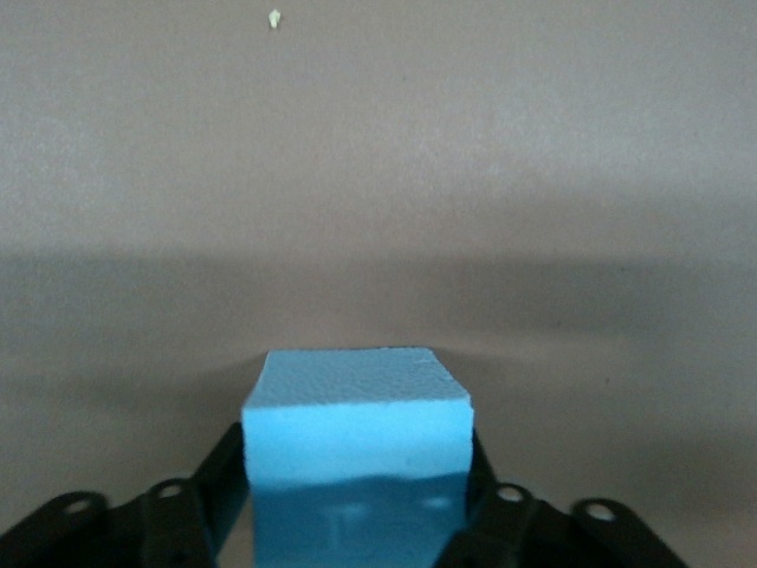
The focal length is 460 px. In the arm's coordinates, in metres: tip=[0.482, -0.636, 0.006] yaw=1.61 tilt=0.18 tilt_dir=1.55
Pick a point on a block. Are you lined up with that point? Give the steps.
Block: pixel (358, 434)
Where the gripper would land: (353, 462)
Error right in the picture ≈ -0.003 m
Error up in the picture ≈ 0.028 m
Picture right, in the arm's axes = (cos(yaw), sin(yaw)) = (cos(1.61), sin(1.61)) = (-0.039, 0.999)
Picture up, in the arm's axes = (-sin(yaw), cos(yaw)) = (-0.999, -0.039)
Move = error right · picture right + error up · picture up = -0.003 · (-0.039, 0.999) + 0.028 · (-0.999, -0.039) = (-0.028, -0.004) m
Goal = tip + move = (0.482, -0.636) + (-0.028, -0.004) = (0.454, -0.640) m
Length of the move = √((-0.028)² + (-0.004)²) = 0.028 m
Lined up (within 0.02 m)? 0.028 ≥ 0.02, so no
